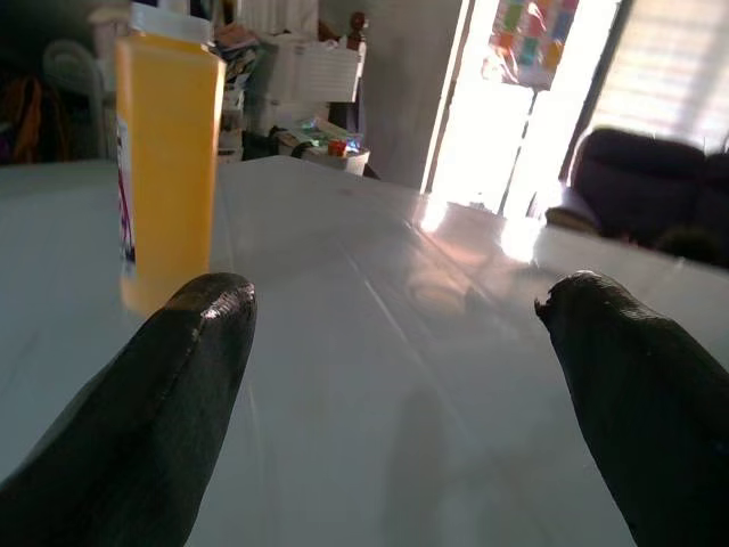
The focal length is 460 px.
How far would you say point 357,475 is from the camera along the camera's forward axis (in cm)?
18.7

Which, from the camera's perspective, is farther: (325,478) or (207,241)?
(207,241)

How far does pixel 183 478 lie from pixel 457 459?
0.534ft

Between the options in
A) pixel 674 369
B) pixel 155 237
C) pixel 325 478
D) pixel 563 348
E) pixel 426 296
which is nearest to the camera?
pixel 674 369

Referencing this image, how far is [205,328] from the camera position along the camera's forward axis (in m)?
0.074

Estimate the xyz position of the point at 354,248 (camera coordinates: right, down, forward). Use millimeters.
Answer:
(-9, -19, 428)

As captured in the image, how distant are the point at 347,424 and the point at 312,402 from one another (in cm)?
2.1

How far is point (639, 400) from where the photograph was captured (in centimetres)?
7.1

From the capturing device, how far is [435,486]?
7.49 inches

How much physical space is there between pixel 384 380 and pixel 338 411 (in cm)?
3.9

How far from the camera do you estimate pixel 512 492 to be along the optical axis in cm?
19.3

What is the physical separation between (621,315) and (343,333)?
21.7 cm

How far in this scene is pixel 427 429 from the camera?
0.723 feet

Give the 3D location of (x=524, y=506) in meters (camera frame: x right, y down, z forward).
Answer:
(0.065, 0.096, 0.187)

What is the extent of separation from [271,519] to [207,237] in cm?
17.1

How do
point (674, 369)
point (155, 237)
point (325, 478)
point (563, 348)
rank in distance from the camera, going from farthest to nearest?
point (155, 237)
point (325, 478)
point (563, 348)
point (674, 369)

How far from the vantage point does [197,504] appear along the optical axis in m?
0.074

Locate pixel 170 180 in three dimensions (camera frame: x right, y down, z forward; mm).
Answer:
(-103, -47, 246)

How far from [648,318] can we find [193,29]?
236 mm

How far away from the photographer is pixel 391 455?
0.657ft

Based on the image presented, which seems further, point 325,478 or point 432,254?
point 432,254

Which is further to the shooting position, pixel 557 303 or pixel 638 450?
pixel 557 303

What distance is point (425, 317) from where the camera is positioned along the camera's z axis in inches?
12.97
